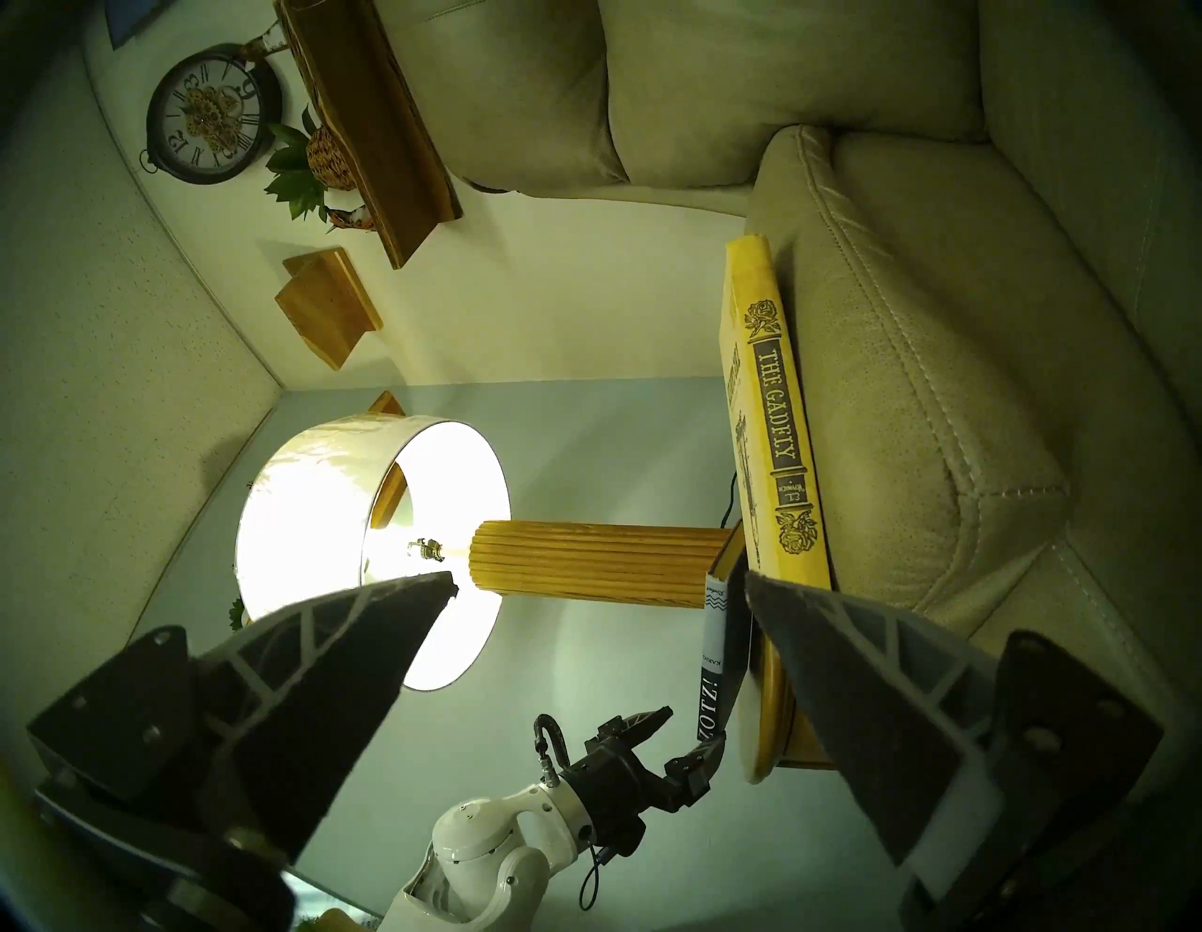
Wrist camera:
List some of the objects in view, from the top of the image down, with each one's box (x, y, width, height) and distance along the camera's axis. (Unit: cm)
- green potted plant: [265, 108, 100, 120]; 89.0 cm
- yellow book: [719, 235, 111, 353]; 21.1 cm
- wooden wall shelf: [276, 247, 107, 124]; 131.4 cm
- wooden wall shelf: [369, 390, 38, 139]; 140.2 cm
- table lamp: [235, 392, 495, 298]; 68.6 cm

